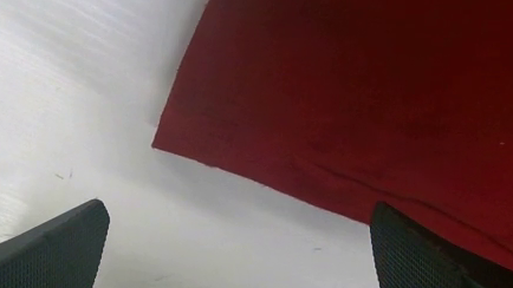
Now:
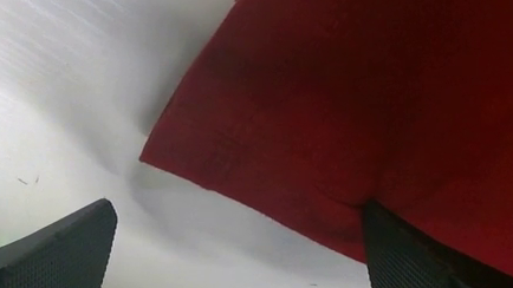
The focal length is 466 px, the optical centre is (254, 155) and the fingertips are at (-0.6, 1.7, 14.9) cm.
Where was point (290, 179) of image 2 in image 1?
[280, 149]
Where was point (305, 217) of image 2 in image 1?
[301, 183]
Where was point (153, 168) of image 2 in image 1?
[164, 150]
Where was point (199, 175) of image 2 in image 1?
[202, 154]
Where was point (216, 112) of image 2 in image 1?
[207, 97]
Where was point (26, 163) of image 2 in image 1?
[60, 159]
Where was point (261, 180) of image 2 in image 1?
[255, 152]
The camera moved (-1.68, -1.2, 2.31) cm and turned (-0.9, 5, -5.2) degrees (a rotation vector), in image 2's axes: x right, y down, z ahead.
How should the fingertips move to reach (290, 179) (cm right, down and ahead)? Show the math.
In image 1: (280, 149)
Lens distortion: small
Corrected for the turn = (280, 149) rotated by (0.9, -5, 5.2) degrees = (240, 142)
Shift in x = 240 − 290 = -50 px
Pixels from centre = 240 − 254 = -14 px
Depth = (focal length × move right − pixels from centre × move ahead) ÷ shift = (466 × (-1.68) − (-14) × 2.31) ÷ (-50) = (-782.88 − (-32.34)) ÷ (-50) = -750.54 ÷ (-50) = 15.0 cm
Right of the camera = (x − centre x) × depth ÷ focal length = (290 − 254) × 15.0 ÷ 466 = 1.2 cm
Down from the camera = (y − centre y) × depth ÷ focal length = (179 − 155) × 15.0 ÷ 466 = 0.8 cm
From the fingertips = (right, down, depth) − fingertips = (1.2, 0.8, 15.0) − (-0.6, 1.7, 14.9) = (1.8, -0.9, 0.1) cm
Between the fingers? maybe
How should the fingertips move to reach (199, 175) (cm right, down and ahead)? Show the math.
In image 1: (202, 154)
Lens distortion: small
Corrected for the turn = (202, 154) rotated by (0.9, -5, 5.2) degrees = (161, 140)
Shift in x = 161 − 199 = -38 px
Pixels from centre = 161 − 254 = -93 px
Depth = (focal length × move right − pixels from centre × move ahead) ÷ shift = (466 × (-1.68) − (-93) × 2.31) ÷ (-38) = (-782.88 − (-214.83)) ÷ (-38) = -568.05 ÷ (-38) = 14.9 cm
Right of the camera = (x − centre x) × depth ÷ focal length = (199 − 254) × 14.9 ÷ 466 = -1.8 cm
Down from the camera = (y − centre y) × depth ÷ focal length = (175 − 155) × 14.9 ÷ 466 = 0.6 cm
From the fingertips = (right, down, depth) − fingertips = (-1.8, 0.6, 14.9) − (-0.6, 1.7, 14.9) = (-1.2, -1.1, 0.0) cm
Between the fingers? maybe
